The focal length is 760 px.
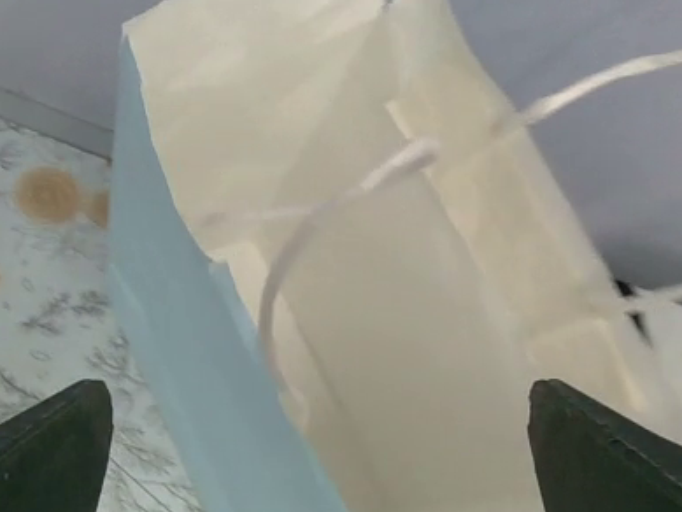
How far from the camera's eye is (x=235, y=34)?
0.269 metres

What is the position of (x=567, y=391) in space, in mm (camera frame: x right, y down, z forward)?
(40, 24, 134)

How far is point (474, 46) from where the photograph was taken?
0.371 metres

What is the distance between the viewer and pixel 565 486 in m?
0.126

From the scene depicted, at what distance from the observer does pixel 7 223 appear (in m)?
0.468

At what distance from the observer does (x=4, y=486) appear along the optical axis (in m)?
0.098

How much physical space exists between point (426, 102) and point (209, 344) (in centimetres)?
12.7

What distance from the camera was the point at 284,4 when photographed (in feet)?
0.889

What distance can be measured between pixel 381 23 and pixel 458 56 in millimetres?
34

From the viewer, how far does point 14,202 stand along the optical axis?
474 mm

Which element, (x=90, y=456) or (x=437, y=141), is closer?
(x=90, y=456)

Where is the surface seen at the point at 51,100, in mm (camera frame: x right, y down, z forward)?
(-191, -102, 499)

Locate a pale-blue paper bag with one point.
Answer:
[202, 321]

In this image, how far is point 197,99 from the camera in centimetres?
27.5

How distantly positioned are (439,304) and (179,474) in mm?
219

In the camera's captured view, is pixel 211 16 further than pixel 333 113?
No

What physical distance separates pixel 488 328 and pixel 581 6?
0.497ft

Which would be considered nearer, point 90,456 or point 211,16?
point 90,456
